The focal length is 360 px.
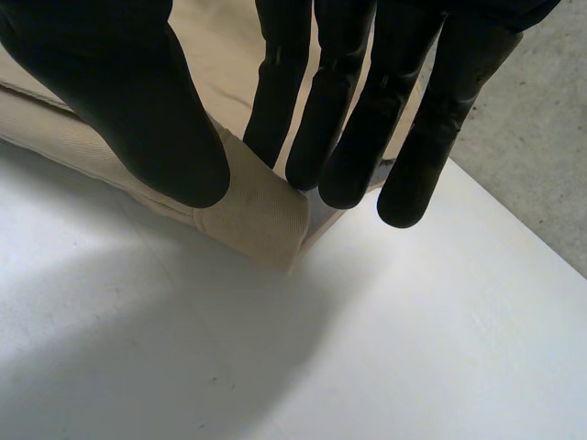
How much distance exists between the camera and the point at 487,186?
557mm

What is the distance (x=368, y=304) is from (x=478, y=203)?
312 mm

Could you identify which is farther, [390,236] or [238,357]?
[390,236]

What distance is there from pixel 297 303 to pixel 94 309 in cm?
12.6

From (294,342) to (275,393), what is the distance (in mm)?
35

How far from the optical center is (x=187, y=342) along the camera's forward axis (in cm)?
20.5

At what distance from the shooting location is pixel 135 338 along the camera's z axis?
0.195 meters

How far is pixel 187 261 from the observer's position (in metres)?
0.235

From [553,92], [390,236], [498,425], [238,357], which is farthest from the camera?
[553,92]

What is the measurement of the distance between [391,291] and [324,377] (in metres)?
0.105

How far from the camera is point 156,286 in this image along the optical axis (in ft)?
0.709

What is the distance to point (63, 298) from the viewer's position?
0.190 metres

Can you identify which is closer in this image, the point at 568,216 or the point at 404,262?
the point at 404,262

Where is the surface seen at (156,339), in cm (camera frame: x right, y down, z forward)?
(-7.4, 6.8, 19.9)

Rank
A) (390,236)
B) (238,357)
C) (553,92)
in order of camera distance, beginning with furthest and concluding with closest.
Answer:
(553,92) → (390,236) → (238,357)

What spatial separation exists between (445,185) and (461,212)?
0.161ft

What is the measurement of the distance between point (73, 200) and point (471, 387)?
12.56 inches

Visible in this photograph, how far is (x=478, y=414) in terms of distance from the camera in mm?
268

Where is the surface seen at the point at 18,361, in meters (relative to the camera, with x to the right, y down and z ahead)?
(-0.128, 0.068, 0.168)

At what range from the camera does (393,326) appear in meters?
0.281

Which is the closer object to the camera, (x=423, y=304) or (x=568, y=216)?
(x=423, y=304)

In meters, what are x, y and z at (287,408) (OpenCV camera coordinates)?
(-0.002, 0.111, 0.208)

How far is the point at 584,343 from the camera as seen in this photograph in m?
0.396
